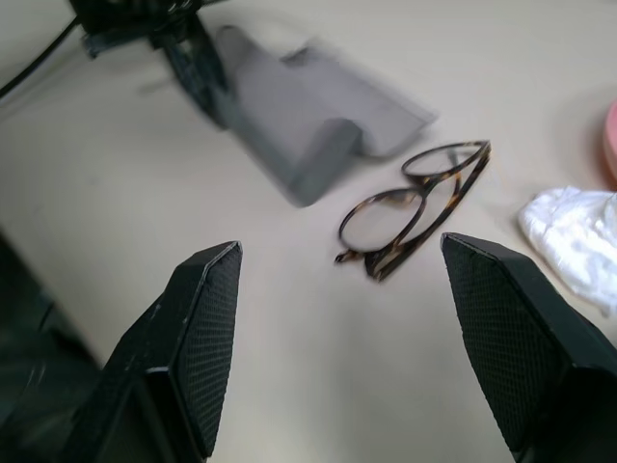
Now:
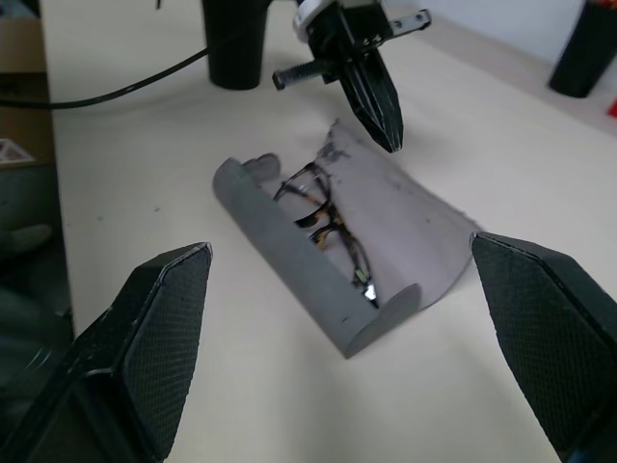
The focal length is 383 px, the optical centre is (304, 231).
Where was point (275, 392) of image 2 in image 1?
[273, 301]
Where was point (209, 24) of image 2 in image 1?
out of view
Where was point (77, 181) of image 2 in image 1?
out of view
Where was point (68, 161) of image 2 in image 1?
out of view
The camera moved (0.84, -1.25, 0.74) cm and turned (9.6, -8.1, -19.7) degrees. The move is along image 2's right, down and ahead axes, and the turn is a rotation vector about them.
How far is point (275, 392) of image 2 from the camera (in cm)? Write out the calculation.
Match in image 1: (273, 301)
Lens distortion: small
With the camera's turn undone = (273, 301) rotated by (-9.6, 8.1, 19.7) degrees = (292, 362)
Disparity in y = 362 - 392 = -30 px
Pixels from centre = 362 - 231 = 131 px
Depth = (focal length * move down - pixels from centre * move ahead) / disparity = (383 * (-1.25) - 131 * 0.74) / (-30) = (-478.75 - 96.94) / (-30) = -575.69 / (-30) = 19.2 cm
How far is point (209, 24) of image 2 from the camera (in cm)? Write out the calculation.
Match in image 1: out of view, so can't triangulate
Depth ≈ 36.8 cm
